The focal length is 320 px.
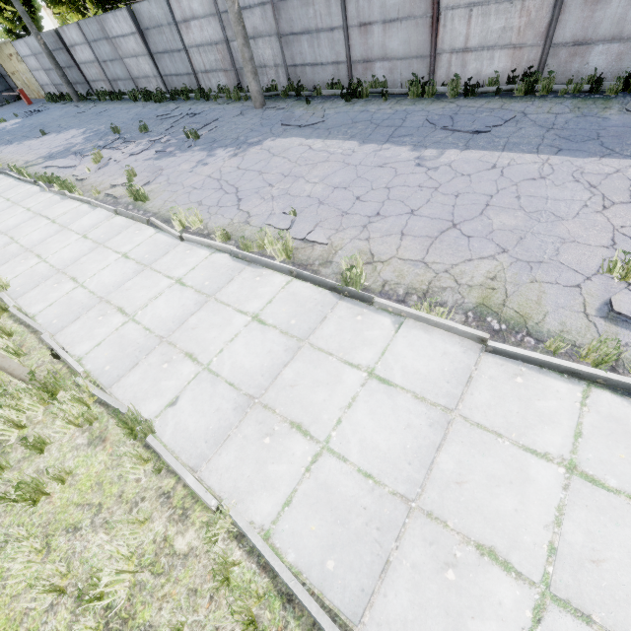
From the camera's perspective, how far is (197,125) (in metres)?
12.5

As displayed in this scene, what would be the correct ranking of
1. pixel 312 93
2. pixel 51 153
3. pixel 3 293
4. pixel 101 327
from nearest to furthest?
pixel 101 327
pixel 3 293
pixel 312 93
pixel 51 153

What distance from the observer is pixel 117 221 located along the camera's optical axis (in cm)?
800

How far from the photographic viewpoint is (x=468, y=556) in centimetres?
254

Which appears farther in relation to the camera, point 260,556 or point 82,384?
point 82,384

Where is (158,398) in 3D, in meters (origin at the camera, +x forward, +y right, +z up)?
(4.12, -2.06, -1.09)

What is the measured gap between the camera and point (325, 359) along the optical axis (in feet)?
13.3

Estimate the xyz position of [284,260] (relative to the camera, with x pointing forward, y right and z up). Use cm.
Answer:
(562, -55, 98)

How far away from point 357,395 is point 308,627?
1.99m

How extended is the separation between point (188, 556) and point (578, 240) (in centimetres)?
629

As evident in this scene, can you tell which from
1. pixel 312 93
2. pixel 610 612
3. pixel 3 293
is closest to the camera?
pixel 610 612

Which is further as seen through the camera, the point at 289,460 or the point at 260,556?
the point at 289,460

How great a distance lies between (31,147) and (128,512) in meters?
20.1

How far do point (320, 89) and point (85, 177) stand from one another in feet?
29.8

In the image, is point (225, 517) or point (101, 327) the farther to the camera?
point (101, 327)

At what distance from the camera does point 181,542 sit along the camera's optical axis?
2.98 metres

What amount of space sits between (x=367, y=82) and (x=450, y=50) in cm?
295

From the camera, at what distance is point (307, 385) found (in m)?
3.86

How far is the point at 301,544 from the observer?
2799 millimetres

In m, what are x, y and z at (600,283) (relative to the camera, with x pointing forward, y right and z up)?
(4.07, 3.69, 0.41)

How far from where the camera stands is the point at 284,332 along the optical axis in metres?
4.49

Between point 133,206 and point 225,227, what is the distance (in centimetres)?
349

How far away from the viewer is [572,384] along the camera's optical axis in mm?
3299
